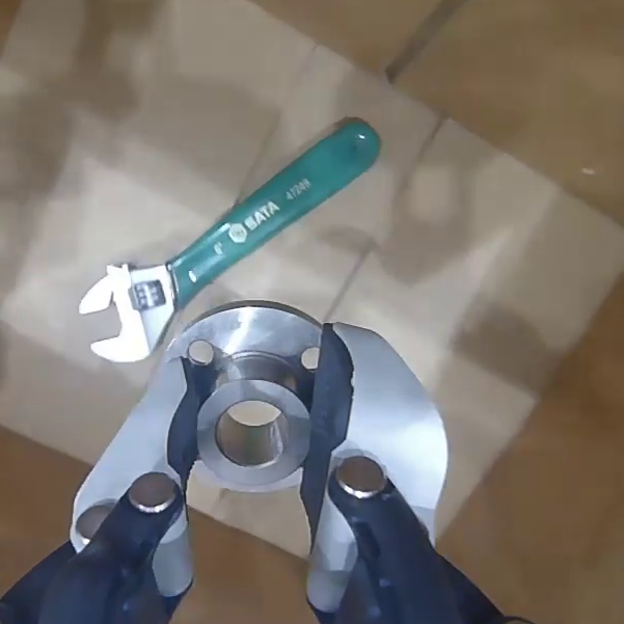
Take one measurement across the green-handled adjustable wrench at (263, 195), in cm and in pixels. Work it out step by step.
True size ≈ 13.7 cm
Edges: (119, 319), (354, 118)
Size in pixels = sqrt((354 - 119)^2 + (319 - 118)^2) = 309 px
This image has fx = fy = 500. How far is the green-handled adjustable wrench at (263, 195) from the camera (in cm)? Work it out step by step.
Distance = focal length * true size / size in pixels = 500 * 13.7 / 309 = 22.2 cm
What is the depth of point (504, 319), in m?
0.24
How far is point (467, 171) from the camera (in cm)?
22.2
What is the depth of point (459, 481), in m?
0.26
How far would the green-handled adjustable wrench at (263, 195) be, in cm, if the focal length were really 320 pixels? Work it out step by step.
Distance = focal length * true size / size in pixels = 320 * 13.7 / 309 = 14.2 cm
